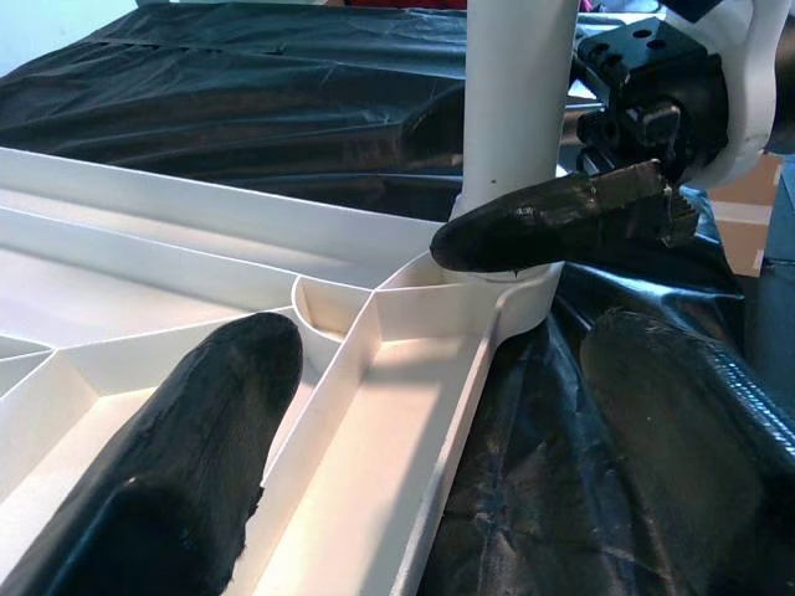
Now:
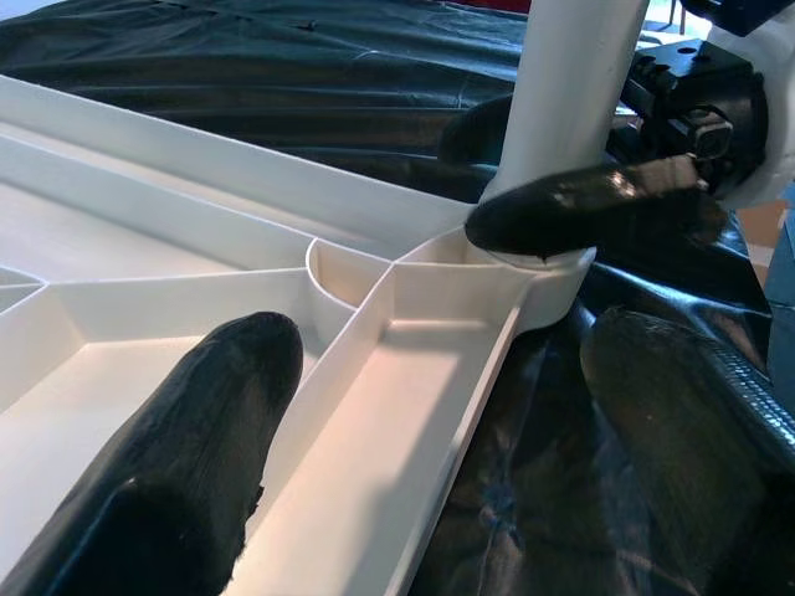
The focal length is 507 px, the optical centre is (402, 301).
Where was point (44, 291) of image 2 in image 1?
[54, 357]
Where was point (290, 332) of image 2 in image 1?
on the gripper
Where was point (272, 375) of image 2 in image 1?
on the gripper
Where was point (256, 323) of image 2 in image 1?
on the gripper
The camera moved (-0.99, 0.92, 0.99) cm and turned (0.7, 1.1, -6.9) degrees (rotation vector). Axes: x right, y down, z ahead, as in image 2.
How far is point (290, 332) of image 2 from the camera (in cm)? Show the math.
Same point in image 1: it moves with the camera, so can't triangulate
Estimated depth: about 9.7 cm
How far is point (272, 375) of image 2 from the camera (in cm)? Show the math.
Same point in image 1: it moves with the camera, so can't triangulate
Estimated depth: about 8.6 cm
